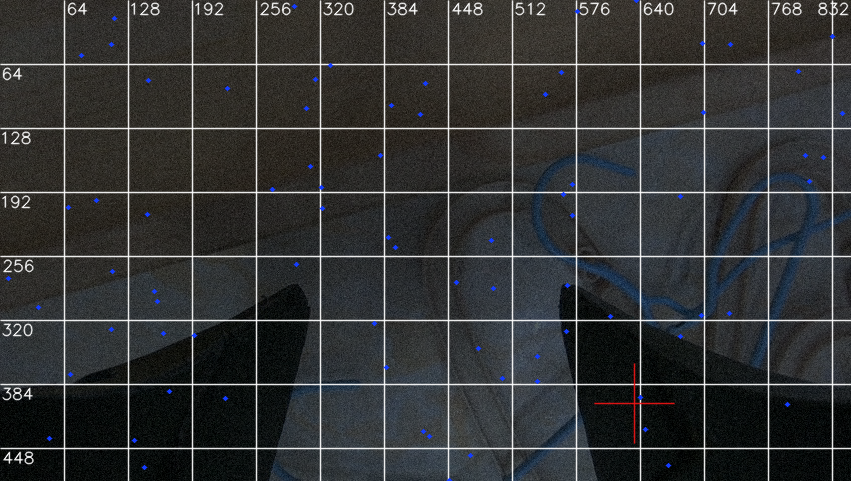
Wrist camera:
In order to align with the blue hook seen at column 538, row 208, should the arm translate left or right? right
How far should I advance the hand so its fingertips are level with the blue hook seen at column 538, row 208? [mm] about 48 mm
